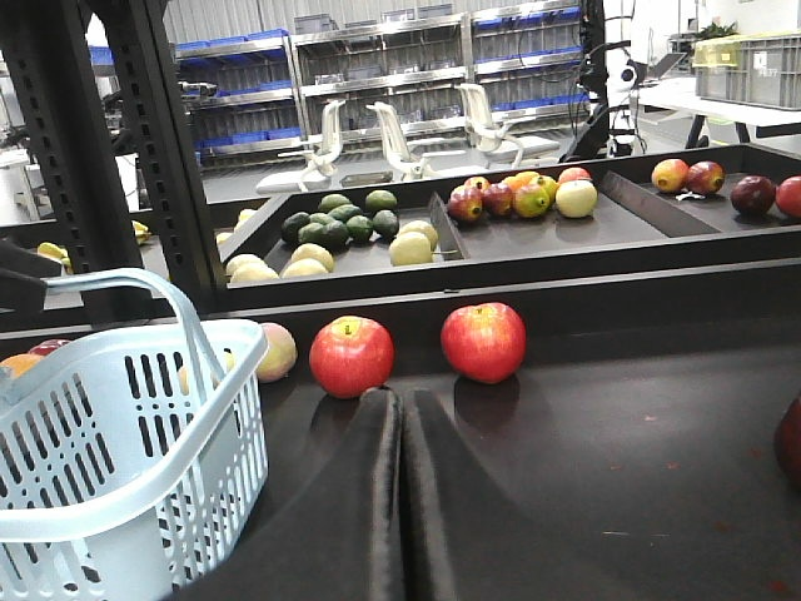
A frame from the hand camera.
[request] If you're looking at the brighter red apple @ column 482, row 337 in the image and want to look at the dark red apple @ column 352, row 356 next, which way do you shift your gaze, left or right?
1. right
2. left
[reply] 2
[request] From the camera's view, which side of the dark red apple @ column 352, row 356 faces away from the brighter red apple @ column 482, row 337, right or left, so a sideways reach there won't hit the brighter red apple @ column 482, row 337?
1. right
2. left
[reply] 2
